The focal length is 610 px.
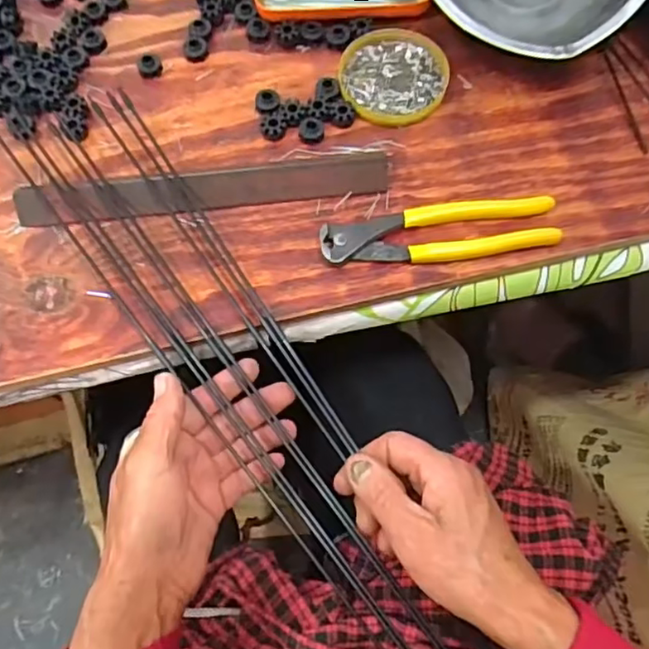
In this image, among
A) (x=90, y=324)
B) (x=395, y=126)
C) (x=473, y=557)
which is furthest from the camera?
(x=395, y=126)

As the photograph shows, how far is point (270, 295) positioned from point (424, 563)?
20.0 cm

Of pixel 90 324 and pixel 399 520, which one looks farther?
pixel 90 324

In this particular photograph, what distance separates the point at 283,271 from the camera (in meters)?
0.430

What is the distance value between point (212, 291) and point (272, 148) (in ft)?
0.411

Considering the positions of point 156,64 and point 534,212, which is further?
point 156,64

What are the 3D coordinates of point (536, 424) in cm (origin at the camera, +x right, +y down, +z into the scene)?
(32.3, 15.2, 93.1)

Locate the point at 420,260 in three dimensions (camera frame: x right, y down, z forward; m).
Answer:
(0.067, -0.045, 0.427)

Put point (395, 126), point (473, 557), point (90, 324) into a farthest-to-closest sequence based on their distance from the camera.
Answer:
1. point (395, 126)
2. point (90, 324)
3. point (473, 557)

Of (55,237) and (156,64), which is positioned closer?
(55,237)

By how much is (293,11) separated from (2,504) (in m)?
1.042

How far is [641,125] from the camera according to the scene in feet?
1.547

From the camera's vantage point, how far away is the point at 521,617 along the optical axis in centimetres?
31.0

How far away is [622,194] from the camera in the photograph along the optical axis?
451mm

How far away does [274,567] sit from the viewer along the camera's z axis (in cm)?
48.6

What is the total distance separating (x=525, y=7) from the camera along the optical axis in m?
0.505

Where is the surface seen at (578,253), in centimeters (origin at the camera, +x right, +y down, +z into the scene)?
(18.3, -5.1, 44.2)

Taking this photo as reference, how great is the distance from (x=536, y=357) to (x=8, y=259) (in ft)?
3.136

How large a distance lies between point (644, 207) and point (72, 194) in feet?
1.359

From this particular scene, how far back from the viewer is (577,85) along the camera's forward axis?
0.486 metres

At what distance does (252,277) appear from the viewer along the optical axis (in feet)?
1.405

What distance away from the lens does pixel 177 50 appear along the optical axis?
0.506 meters

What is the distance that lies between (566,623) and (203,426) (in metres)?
0.234
